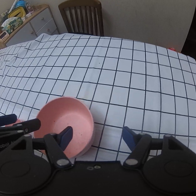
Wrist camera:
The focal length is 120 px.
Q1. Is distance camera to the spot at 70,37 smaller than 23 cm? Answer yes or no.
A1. no

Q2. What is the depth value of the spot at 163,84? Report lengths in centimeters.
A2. 25.8

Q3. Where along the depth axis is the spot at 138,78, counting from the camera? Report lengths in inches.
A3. 10.8

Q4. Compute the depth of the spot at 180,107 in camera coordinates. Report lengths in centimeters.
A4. 22.3

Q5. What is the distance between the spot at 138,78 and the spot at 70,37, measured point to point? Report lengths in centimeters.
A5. 31.3

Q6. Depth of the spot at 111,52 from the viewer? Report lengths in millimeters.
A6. 331

